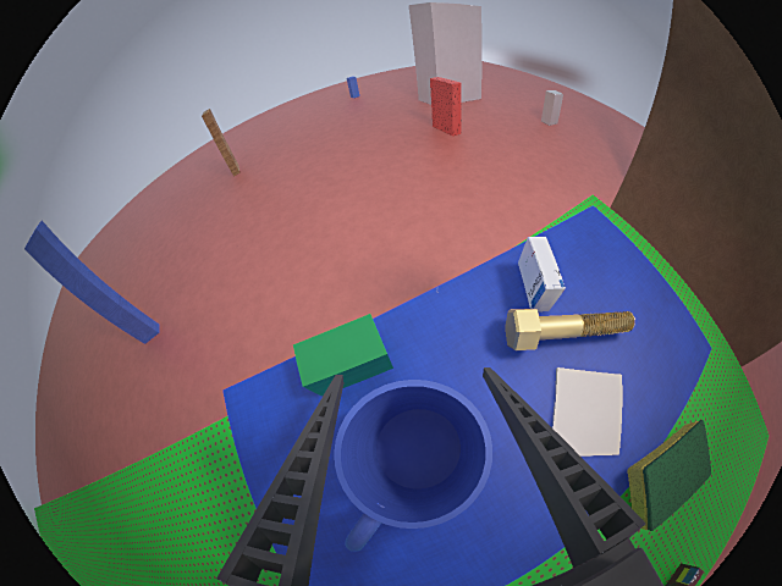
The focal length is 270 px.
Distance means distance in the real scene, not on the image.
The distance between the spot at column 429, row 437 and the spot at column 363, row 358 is 3.0 inches.
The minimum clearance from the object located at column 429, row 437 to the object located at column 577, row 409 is 2.7 inches.
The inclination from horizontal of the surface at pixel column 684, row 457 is 0°.
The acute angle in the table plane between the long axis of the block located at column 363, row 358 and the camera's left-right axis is 22°.
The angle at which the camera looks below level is 57°.
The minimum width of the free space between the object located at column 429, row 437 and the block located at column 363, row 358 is 1.3 inches.
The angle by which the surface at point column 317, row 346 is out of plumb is 90°.
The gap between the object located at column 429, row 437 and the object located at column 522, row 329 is 2.7 inches.
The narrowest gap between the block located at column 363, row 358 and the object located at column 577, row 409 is 5.3 inches.
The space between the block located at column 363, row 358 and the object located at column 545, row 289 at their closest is 5.2 inches.
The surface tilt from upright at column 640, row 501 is 1°.
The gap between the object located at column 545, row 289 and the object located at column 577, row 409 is 2.1 inches.
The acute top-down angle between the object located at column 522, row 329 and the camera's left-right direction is 3°.
